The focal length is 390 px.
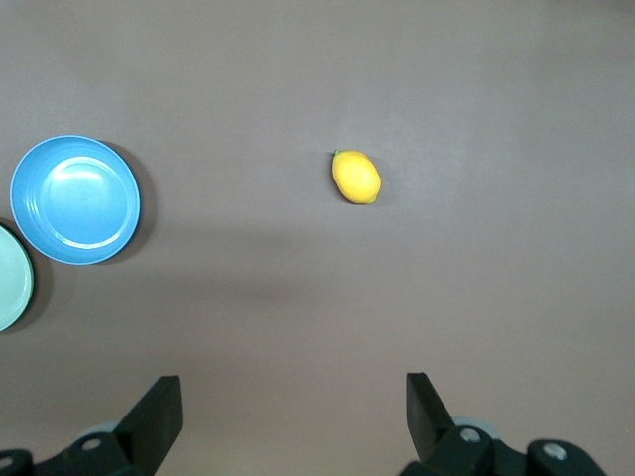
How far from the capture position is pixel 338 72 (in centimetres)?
58.1

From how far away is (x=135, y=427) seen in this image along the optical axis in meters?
0.114

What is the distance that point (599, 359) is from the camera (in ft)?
2.056

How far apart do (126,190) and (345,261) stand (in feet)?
1.176

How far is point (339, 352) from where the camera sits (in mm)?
629

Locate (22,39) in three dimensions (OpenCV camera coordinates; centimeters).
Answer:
(-45.1, -30.4, 57.9)

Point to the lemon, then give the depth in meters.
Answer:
(356, 178), 0.541 meters

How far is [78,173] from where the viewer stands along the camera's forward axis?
0.589m

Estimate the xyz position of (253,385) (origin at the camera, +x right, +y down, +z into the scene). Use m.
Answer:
(-0.110, 0.242, 0.636)

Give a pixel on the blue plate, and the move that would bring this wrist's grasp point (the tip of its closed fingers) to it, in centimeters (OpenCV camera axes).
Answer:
(74, 198), offset (-37.1, -12.3, 42.9)

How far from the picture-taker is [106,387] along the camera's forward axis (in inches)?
25.15

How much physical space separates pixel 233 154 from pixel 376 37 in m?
0.280

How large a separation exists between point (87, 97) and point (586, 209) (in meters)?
0.799

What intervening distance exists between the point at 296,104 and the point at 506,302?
1.506 ft

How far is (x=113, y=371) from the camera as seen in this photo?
25.03 inches

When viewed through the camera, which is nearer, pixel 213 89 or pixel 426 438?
pixel 426 438

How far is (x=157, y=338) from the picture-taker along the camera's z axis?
0.629 meters

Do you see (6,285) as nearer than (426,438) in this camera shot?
No
